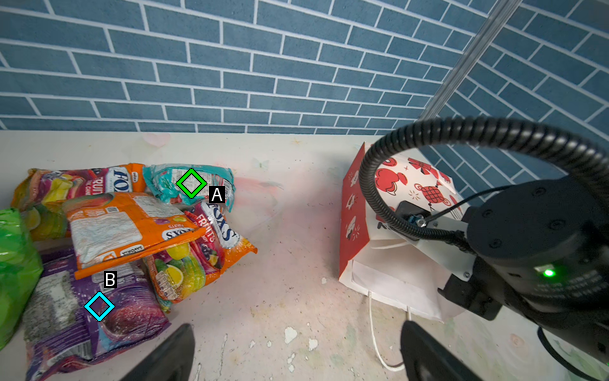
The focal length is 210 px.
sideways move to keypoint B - 8.7in left.
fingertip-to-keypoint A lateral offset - 6.5in left.
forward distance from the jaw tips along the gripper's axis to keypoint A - 10.4in.
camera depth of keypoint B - 9.5in.
